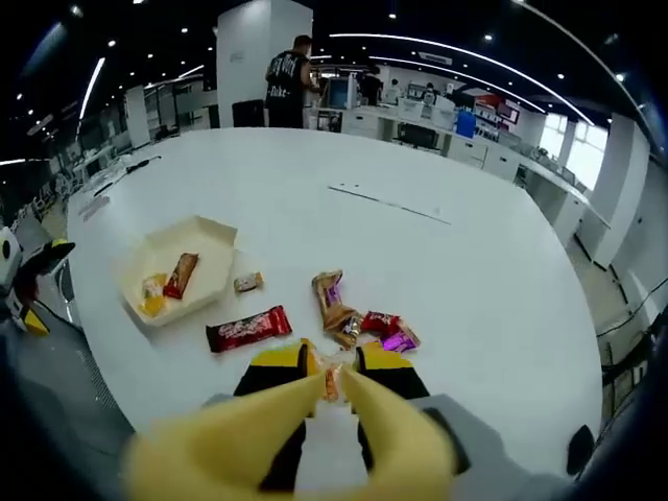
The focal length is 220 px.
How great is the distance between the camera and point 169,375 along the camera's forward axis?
17.3cm

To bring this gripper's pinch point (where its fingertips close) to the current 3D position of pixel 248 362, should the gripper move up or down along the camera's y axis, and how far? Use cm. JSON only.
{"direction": "down", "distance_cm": 6.2}

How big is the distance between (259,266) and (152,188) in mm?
567

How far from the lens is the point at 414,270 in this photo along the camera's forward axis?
31.5cm

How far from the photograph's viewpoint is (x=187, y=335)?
8.46 inches

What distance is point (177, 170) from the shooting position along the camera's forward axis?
2.046 feet

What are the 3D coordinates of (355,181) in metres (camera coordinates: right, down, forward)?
(0.064, -0.181, 0.535)

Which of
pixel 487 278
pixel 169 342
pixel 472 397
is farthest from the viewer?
pixel 487 278

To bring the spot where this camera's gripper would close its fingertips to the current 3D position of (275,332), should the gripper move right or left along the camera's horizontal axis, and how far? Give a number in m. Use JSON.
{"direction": "left", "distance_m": 0.071}

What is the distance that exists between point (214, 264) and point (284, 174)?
0.34 meters

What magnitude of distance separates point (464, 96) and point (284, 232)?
18.046 ft

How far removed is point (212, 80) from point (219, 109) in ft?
1.77

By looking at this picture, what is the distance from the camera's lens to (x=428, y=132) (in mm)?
2516

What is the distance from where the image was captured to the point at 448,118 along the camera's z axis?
1703mm

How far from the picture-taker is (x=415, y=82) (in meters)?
4.13

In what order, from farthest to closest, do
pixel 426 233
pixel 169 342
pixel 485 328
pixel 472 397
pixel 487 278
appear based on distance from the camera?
pixel 426 233
pixel 487 278
pixel 485 328
pixel 169 342
pixel 472 397

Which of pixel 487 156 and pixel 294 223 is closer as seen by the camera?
pixel 294 223

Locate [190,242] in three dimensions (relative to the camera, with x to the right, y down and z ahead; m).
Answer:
(-0.240, -0.017, 0.326)

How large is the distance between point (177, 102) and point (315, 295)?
6.74 metres

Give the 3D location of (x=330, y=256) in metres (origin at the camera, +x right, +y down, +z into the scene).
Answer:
(0.001, 0.005, 0.331)

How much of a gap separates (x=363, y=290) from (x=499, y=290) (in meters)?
0.24

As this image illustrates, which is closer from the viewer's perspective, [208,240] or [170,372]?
[170,372]

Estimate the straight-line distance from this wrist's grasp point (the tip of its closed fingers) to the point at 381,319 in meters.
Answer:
0.11

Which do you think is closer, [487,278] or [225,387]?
[225,387]

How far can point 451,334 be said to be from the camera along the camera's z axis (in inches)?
9.24

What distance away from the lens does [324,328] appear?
0.770 ft

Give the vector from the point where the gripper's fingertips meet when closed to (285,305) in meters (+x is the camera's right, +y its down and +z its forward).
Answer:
(-0.066, 0.009, 0.135)
